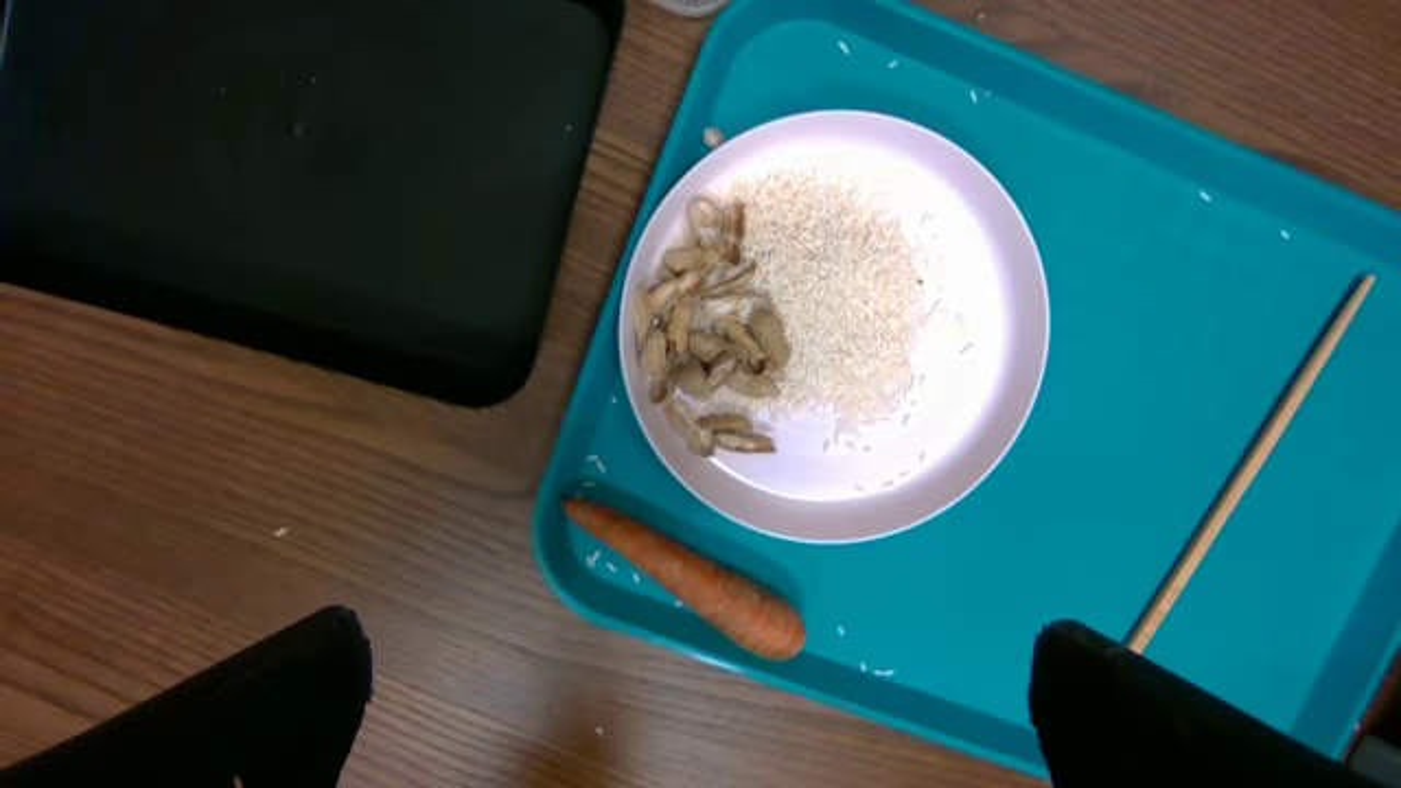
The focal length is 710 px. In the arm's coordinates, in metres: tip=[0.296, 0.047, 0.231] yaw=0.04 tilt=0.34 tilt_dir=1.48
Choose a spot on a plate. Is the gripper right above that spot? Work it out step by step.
Plate: pixel (964, 416)
Spot straight below the gripper: (678, 412)
Gap right in the image ≈ 0.132 m
Gap up in the image ≈ -0.001 m
Image right, in the arm's axes = (cos(yaw), sin(yaw)) = (cos(0.04), sin(0.04)) = (0.999, 0.040)
Image up, in the arm's axes = (-sin(yaw), cos(yaw)) = (-0.040, 0.999)
Move = gap right · image right + gap up · image up = 0.132 · (0.999, 0.040) + (-0.001) · (-0.040, 0.999) = (0.132, 0.004) m
Target = tip + move = (0.296, 0.047) + (0.132, 0.004) = (0.428, 0.051) m
Distance to move = √(0.132² + 0.004²) = 0.132 m
Lined up (within 0.02 m)? 0.132 ≥ 0.02, so no
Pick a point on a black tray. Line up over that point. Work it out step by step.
Black tray: pixel (287, 176)
Spot straight below the gripper: (678, 412)
Gap right in the image ≈ -0.173 m
Gap up in the image ≈ 0.104 m
Image right, in the arm's axes = (cos(yaw), sin(yaw)) = (cos(0.04), sin(0.04)) = (0.999, 0.040)
Image up, in the arm's axes = (-sin(yaw), cos(yaw)) = (-0.040, 0.999)
Move = gap right · image right + gap up · image up = -0.173 · (0.999, 0.040) + 0.104 · (-0.040, 0.999) = (-0.177, 0.097) m
Target = tip + move = (0.296, 0.047) + (-0.177, 0.097) = (0.119, 0.144) m
Distance to move = √((-0.177)² + 0.097²) = 0.202 m
Lined up before moving (within 0.02 m)? 0.202 ≥ 0.02, so no
